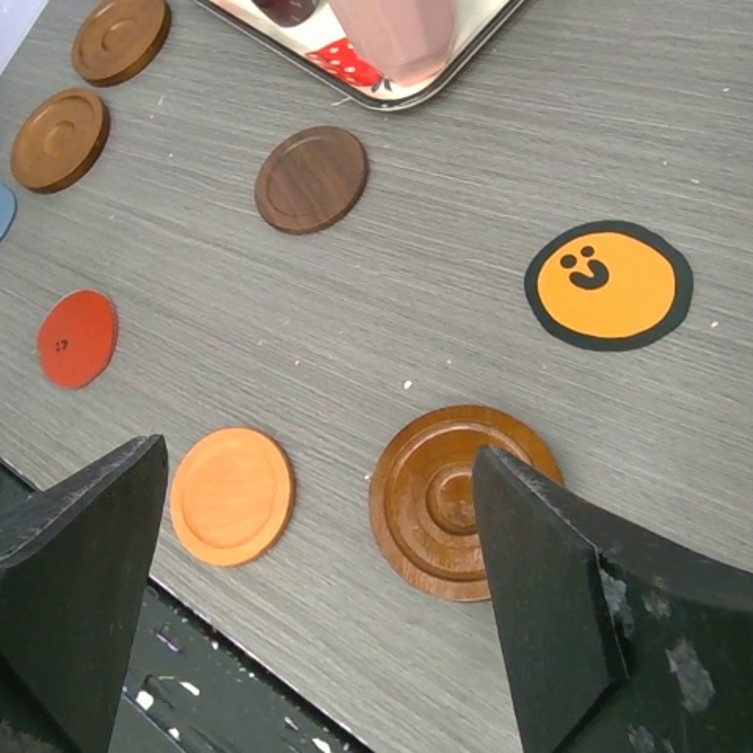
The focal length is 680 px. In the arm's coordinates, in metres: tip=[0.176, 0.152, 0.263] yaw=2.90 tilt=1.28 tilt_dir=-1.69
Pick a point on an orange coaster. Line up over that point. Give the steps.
Orange coaster: pixel (232, 487)
Spot straight below the gripper: (506, 568)
Error right in the picture ≈ -0.169 m
Error up in the picture ≈ 0.057 m
Picture right, in the arm's axes = (cos(yaw), sin(yaw)) = (cos(2.90), sin(2.90)) = (-0.971, 0.239)
Picture up, in the arm's axes = (-sin(yaw), cos(yaw)) = (-0.239, -0.971)
Move = error right × picture right + error up × picture up = -0.169 × (-0.971, 0.239) + 0.057 × (-0.239, -0.971) = (0.150, -0.096) m
Goal = tip + move = (0.176, 0.152) + (0.150, -0.096) = (0.326, 0.056) m
Length of the move = √(0.150² + (-0.096)²) = 0.178 m
Lined up to begin with (within 0.02 m)? 0.178 ≥ 0.02, so no
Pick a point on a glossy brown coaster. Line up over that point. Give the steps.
Glossy brown coaster: pixel (422, 505)
Spot straight below the gripper: (506, 568)
Error right in the picture ≈ -0.042 m
Error up in the picture ≈ 0.036 m
Picture right, in the arm's axes = (cos(yaw), sin(yaw)) = (cos(2.90), sin(2.90)) = (-0.971, 0.239)
Picture up, in the arm's axes = (-sin(yaw), cos(yaw)) = (-0.239, -0.971)
Move = error right × picture right + error up × picture up = -0.042 × (-0.971, 0.239) + 0.036 × (-0.239, -0.971) = (0.032, -0.045) m
Goal = tip + move = (0.176, 0.152) + (0.032, -0.045) = (0.208, 0.107) m
Length of the move = √(0.032² + (-0.045)²) = 0.055 m
Lined up to begin with (within 0.02 m)? 0.055 ≥ 0.02, so no
